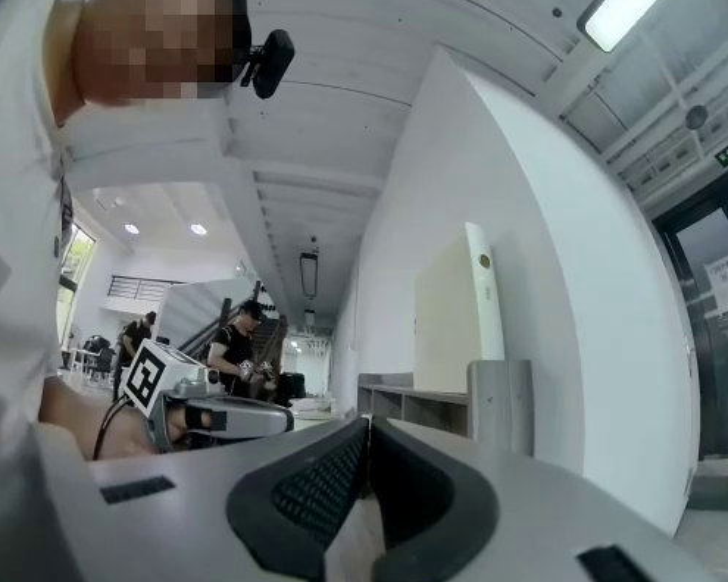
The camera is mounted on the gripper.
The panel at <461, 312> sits 0.38m from the camera.
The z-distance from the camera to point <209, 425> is 0.17m.
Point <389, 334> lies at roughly 1.12m from the camera.
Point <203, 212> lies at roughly 5.88m from the camera.
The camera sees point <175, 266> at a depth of 6.27m.
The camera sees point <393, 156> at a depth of 1.57m.
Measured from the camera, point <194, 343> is 3.47m away.
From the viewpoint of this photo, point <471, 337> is 0.35m away.
